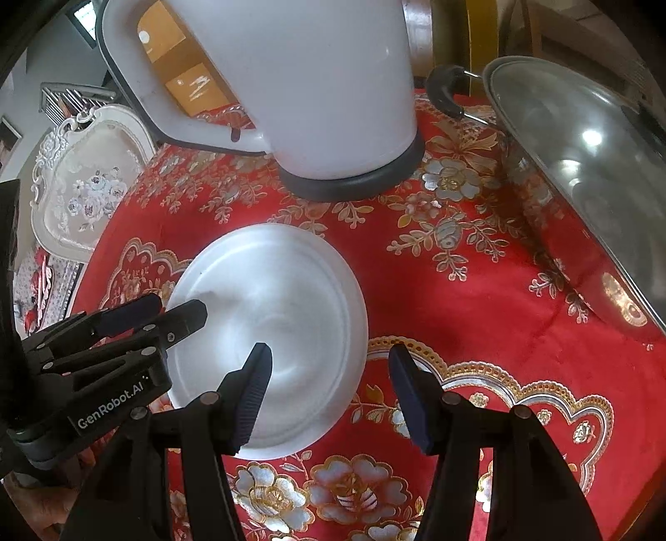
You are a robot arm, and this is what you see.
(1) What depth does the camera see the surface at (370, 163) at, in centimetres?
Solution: 17
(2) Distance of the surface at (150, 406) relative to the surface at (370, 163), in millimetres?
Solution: 278
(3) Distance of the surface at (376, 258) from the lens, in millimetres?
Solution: 167
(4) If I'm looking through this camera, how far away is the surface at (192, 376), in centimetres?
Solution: 14
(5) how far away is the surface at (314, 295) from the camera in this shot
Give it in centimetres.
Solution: 14
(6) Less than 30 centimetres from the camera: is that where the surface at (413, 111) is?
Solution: yes
